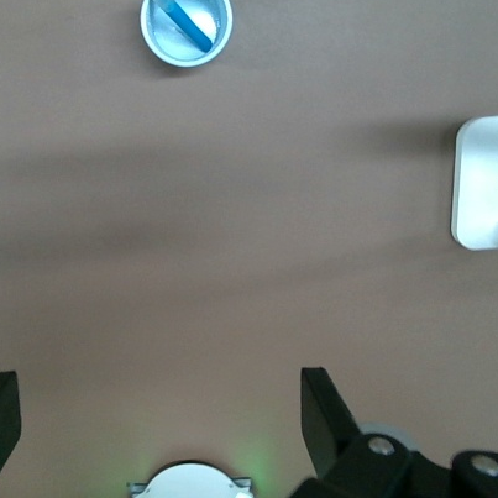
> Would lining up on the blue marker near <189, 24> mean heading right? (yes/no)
Yes.
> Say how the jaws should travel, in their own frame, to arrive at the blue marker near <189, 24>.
Right 1.2 cm / up 20.9 cm / forward 37.0 cm.
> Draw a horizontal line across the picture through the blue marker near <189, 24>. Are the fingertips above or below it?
Below.
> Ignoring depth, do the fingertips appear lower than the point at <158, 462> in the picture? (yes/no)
No.
